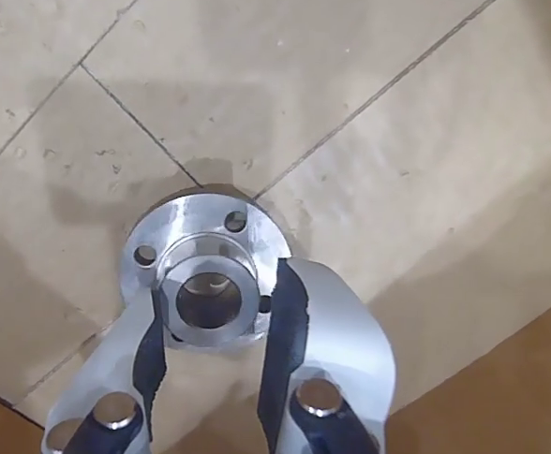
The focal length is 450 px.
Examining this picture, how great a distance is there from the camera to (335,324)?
0.103 metres

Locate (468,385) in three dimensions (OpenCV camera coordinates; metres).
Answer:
(0.074, 0.061, 0.174)

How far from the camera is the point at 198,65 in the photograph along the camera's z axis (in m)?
0.128

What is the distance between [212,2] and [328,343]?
9.1 cm

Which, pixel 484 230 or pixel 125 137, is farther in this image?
pixel 484 230

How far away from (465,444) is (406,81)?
0.124 meters

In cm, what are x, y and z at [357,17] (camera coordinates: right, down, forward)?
(2.1, -5.5, 13.2)

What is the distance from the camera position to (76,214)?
0.441 feet

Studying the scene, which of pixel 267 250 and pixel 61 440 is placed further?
pixel 267 250

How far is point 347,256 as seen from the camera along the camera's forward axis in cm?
15.5

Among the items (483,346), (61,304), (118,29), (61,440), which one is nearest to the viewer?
(61,440)

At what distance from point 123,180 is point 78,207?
16 mm

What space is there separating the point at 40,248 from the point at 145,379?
2.63 inches

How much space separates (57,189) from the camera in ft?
0.430

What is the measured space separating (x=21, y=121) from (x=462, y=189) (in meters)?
0.134

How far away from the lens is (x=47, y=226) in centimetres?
13.4

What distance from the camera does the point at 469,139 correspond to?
0.148 meters

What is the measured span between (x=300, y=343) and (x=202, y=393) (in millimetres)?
79

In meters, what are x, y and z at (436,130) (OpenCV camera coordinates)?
(0.047, -0.028, 0.145)

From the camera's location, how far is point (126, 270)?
0.441 feet

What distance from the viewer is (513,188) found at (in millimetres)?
156

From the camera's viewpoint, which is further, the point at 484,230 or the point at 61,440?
the point at 484,230

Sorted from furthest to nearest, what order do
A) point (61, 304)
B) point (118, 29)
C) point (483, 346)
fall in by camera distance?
point (483, 346) > point (61, 304) > point (118, 29)
